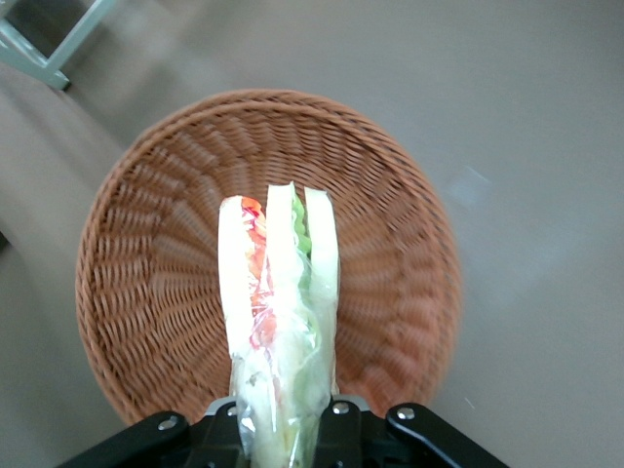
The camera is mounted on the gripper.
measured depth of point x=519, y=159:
31 centimeters
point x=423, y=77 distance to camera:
32 centimeters
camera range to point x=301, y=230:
17 centimeters
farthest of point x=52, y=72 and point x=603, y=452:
point x=52, y=72
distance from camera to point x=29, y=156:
37 centimeters
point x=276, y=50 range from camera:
34 centimeters
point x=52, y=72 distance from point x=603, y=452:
57 centimeters
